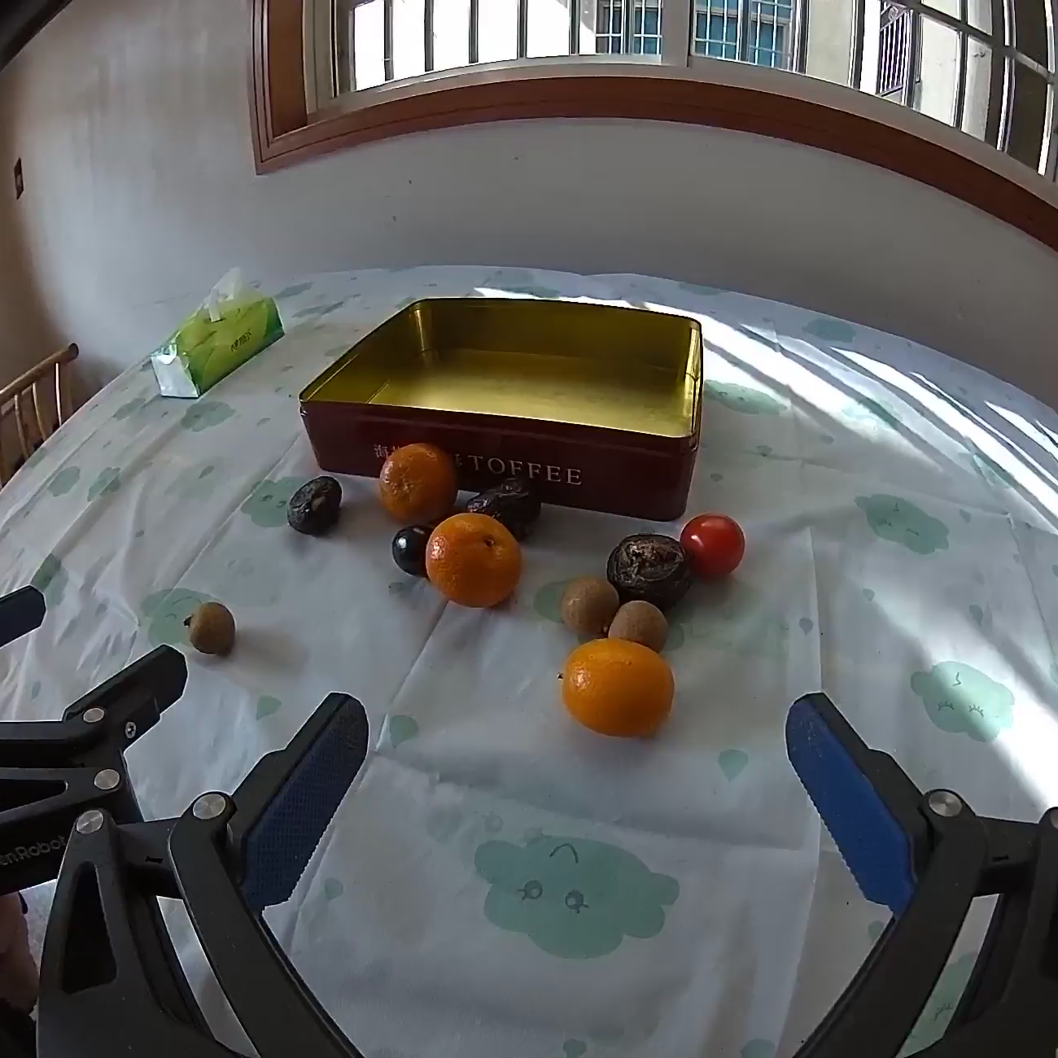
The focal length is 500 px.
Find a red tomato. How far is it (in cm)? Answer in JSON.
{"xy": [713, 538], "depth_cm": 22.0}
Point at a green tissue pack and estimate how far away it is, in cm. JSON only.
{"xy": [238, 321], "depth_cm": 39.7}
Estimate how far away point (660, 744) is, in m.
0.18
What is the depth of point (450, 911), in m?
0.13
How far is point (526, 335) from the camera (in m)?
0.38
